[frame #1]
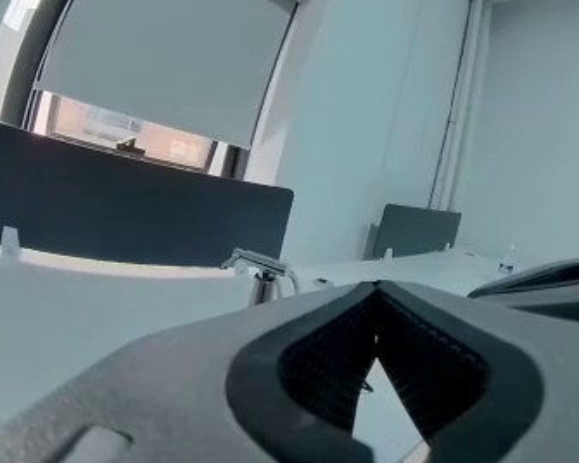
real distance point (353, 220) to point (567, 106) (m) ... 1.53
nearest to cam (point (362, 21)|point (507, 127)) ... point (362, 21)
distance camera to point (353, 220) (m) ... 1.08
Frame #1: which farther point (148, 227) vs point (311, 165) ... point (311, 165)
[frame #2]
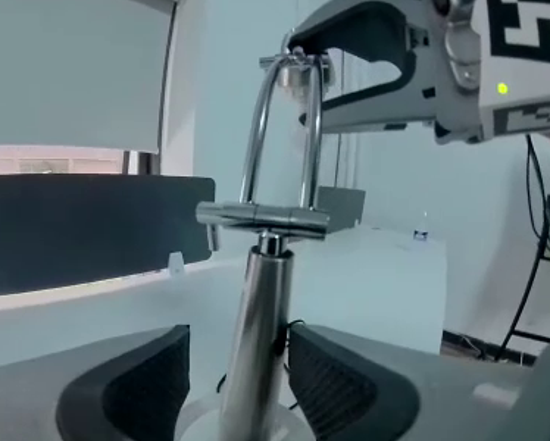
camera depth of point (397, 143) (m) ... 1.42
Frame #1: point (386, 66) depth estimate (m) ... 0.90
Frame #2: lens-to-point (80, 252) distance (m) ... 0.36
